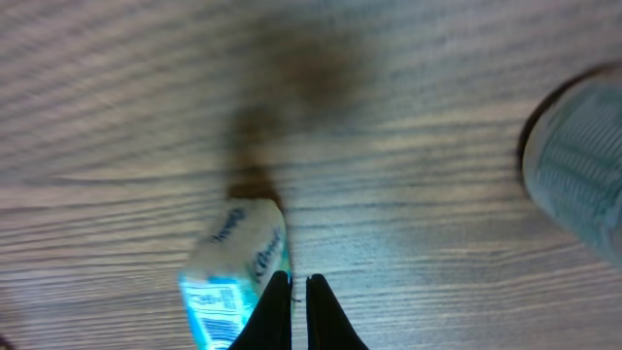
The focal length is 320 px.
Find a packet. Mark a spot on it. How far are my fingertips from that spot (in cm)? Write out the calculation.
Where the fingertips would meet: at (307, 289), depth ≈ 9.5 cm
Packet: at (235, 267), depth ≈ 10.0 cm
Ahead = object depth - fingertip depth = 10.0 - 9.5 = 0.5 cm
Right of the fingertips ≈ -2.3 cm
Down from the fingertips ≈ -0.5 cm
Straight-line distance = √(ahead² + right² + down²) = √(0.5² + (-2.3)² + (-0.5)²) = 2.4 cm
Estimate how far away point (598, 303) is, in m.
0.16
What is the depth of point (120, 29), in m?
0.12
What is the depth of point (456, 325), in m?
0.17
